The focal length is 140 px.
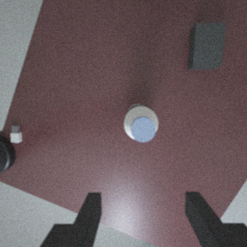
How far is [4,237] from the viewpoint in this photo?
1.492 m

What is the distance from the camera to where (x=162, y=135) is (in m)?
0.303

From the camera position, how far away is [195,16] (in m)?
0.258

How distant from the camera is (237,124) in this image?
0.289 metres

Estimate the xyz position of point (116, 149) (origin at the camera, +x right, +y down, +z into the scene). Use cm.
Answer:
(-1.5, 5.7, 31.5)

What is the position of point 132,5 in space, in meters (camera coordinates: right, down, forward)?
(0.018, -0.218, 0.262)

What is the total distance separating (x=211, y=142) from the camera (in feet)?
0.980

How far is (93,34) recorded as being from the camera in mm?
275

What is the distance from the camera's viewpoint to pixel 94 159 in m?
0.322

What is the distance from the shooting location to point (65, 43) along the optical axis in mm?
282

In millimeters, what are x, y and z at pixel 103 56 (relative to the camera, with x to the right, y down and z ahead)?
(-38, -132, 281)

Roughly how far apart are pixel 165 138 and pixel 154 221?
207 millimetres

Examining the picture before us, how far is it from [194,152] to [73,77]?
297mm

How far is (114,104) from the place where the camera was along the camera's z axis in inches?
11.69
